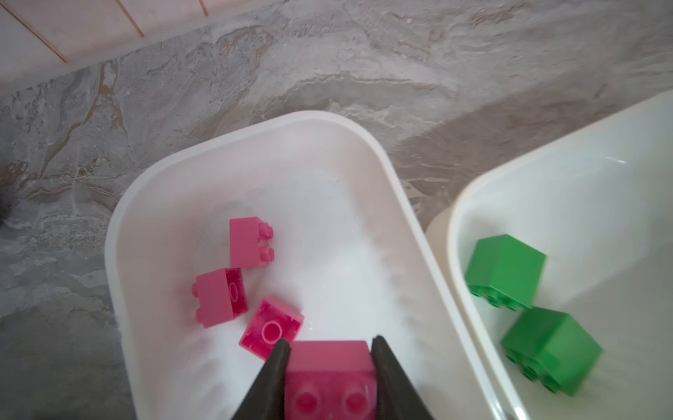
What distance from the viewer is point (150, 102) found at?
0.695 ft

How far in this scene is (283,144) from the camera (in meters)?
0.158

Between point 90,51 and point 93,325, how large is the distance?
0.252m

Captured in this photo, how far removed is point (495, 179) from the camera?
144mm

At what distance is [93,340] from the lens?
0.571 feet

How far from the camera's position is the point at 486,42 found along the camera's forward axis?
0.798 ft

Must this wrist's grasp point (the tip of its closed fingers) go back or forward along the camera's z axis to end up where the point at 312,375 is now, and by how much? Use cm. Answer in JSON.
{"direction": "back", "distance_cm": 2.0}

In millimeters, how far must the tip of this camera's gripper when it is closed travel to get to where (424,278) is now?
75

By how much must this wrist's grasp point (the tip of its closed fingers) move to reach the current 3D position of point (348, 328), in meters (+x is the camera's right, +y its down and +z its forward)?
(0.016, 0.029, 0.087)

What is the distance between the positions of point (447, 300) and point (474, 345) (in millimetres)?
26

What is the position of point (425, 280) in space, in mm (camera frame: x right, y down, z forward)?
(57, 35, 139)

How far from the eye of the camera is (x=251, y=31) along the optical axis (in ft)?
0.758

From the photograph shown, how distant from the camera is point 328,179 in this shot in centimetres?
19.8

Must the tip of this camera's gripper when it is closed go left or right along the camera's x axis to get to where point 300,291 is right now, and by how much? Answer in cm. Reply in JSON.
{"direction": "left", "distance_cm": 2.1}

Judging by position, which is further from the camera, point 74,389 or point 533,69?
point 533,69

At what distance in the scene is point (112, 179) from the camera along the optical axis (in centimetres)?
19.7

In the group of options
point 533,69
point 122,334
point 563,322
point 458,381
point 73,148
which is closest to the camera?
point 122,334

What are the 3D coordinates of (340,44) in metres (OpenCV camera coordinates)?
(0.012, -0.160, 0.234)

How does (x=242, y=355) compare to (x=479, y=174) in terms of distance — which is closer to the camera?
(x=242, y=355)

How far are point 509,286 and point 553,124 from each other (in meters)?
0.172

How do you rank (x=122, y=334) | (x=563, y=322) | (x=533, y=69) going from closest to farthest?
(x=122, y=334) → (x=563, y=322) → (x=533, y=69)

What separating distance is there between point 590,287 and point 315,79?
295 millimetres

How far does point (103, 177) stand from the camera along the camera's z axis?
19.7 centimetres

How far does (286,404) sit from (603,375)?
268 millimetres

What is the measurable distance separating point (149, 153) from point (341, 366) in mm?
225

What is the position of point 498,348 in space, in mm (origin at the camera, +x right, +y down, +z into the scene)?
(132, 96, 183)

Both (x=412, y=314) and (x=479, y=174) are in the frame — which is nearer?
(x=412, y=314)
